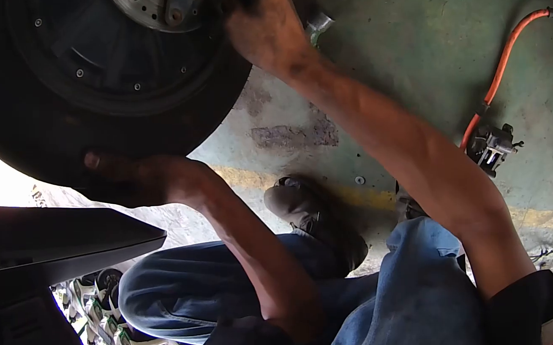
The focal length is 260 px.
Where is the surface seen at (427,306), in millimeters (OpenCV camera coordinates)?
(101, 94, 139)

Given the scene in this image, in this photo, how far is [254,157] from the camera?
0.581 m

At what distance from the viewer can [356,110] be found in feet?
0.715

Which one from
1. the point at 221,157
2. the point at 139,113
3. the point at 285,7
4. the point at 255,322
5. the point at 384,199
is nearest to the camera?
the point at 285,7

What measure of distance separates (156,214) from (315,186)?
77.0 centimetres

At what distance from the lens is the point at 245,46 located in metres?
0.211

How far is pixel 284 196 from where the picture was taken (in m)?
0.514

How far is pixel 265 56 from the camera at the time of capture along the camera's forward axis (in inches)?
8.54

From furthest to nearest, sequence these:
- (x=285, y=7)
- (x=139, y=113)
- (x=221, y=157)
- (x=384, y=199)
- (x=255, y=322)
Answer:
(x=221, y=157) > (x=384, y=199) > (x=255, y=322) > (x=139, y=113) > (x=285, y=7)

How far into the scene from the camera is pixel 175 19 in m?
0.186

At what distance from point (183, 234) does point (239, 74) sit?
82.3cm

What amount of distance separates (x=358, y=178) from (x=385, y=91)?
0.587ft

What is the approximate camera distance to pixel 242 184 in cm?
64.5

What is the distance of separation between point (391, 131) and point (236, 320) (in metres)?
0.320

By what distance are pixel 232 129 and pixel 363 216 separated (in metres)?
0.342

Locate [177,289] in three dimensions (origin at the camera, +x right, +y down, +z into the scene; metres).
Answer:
(-0.157, 0.177, 0.351)

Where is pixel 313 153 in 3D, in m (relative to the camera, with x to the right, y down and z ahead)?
(0.072, -0.037, 0.504)

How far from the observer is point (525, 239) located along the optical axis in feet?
1.181

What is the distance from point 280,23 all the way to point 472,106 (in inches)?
12.80

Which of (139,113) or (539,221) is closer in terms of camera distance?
(139,113)

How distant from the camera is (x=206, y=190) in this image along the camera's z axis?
255 mm

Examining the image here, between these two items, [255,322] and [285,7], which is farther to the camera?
[255,322]
